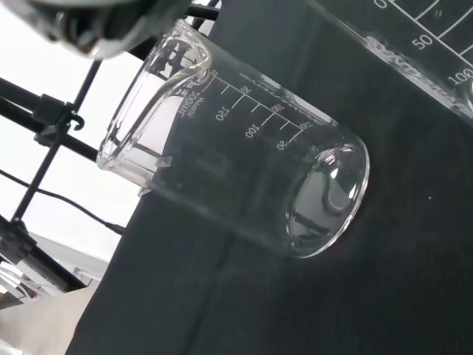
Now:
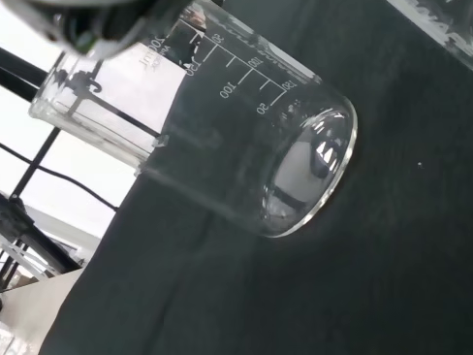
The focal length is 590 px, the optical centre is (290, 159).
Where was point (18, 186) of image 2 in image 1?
[19, 209]
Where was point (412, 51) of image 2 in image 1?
[413, 98]
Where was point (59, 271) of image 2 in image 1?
[63, 289]
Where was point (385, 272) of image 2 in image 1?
[408, 288]
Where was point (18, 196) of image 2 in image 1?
[20, 219]
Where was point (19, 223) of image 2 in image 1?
[23, 245]
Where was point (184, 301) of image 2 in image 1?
[216, 315]
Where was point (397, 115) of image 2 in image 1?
[405, 154]
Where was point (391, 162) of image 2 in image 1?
[403, 195]
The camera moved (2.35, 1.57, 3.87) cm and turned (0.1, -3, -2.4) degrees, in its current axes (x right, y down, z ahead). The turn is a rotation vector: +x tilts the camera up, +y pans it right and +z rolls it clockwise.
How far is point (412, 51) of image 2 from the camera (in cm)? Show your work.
In image 1: (413, 98)
Lens distortion: small
Without the rotation = (413, 98) rotated by (-0.1, 3, 2.4) degrees = (448, 104)
Shift in y = 104 - 51 = 53 px
Pixels from centre = 104 - 159 = -55 px
Depth = (focal length * move down - pixels from centre * move ahead) / shift = (590 * 1.57 - (-55) * 3.87) / 53 = (926.3 - (-212.85)) / 53 = 1139.15 / 53 = 21.5 cm
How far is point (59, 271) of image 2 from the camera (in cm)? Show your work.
In image 1: (63, 289)
Lens distortion: small
Without the rotation = (63, 289) rotated by (-0.1, 3, 2.4) degrees = (93, 279)
Shift in x = 93 - 59 = 34 px
Pixels from centre = 93 - 290 = -197 px
Depth = (focal length * move right - pixels from centre * move ahead) / shift = (590 * 2.35 - (-197) * 3.87) / 34 = (1386.5 - (-762.39)) / 34 = 2148.89 / 34 = 63.2 cm
